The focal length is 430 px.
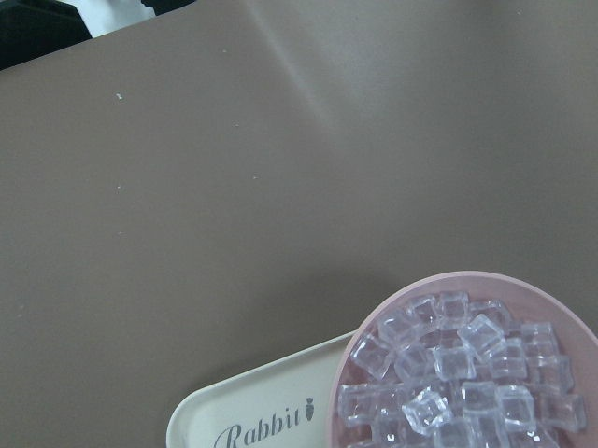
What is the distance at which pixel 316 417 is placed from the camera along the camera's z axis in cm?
35.6

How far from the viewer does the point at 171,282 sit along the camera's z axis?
0.380 metres

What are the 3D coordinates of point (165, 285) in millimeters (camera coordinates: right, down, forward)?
(-117, 51, 380)

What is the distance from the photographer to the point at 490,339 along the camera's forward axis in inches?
12.04

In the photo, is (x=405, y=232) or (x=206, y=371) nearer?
(x=206, y=371)

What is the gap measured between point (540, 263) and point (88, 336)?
16.12 inches

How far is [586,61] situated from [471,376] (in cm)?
38.7

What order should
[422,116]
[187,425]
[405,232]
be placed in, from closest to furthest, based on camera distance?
[187,425], [405,232], [422,116]

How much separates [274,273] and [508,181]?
0.248 metres

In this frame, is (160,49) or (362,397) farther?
(160,49)

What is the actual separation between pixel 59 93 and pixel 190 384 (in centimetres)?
30.4

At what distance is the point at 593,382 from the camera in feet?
0.962

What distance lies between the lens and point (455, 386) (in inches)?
12.06

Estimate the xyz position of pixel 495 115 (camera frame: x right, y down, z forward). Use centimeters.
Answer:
(20.3, -11.5, 44.8)

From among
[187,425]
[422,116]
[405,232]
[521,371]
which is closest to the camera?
[521,371]

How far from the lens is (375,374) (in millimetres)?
311

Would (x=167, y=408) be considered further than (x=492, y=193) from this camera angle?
No

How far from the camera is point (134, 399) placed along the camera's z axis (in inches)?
13.88

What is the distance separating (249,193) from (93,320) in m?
0.173

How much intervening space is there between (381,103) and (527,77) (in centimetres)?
16.5

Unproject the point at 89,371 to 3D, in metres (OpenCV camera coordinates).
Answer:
(-0.173, 0.119, 0.356)

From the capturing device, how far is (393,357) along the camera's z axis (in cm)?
31.5

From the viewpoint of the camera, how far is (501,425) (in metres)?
0.298
